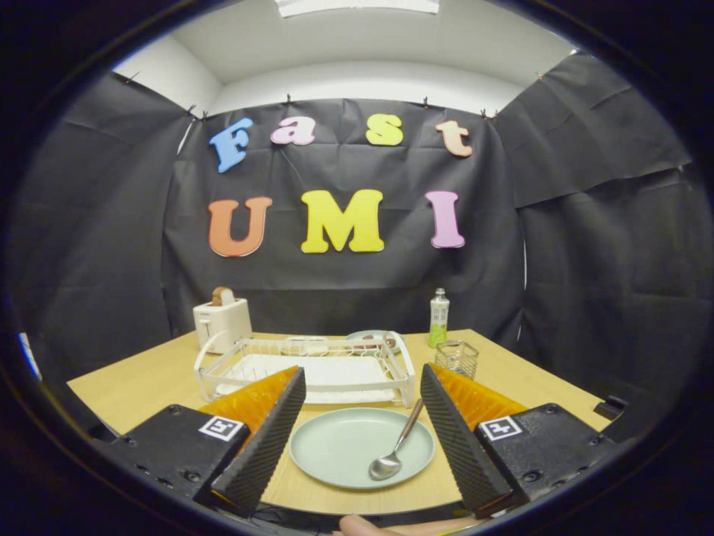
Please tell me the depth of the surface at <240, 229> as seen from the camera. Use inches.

Approximately 37.6 inches.

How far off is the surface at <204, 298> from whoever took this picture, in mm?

Its depth is about 923 millimetres.

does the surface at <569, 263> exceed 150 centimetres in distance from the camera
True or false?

false

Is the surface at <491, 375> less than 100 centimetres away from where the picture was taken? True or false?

true

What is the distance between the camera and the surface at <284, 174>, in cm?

Looks like 97.6 centimetres.

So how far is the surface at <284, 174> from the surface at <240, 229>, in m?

0.343 metres or so.

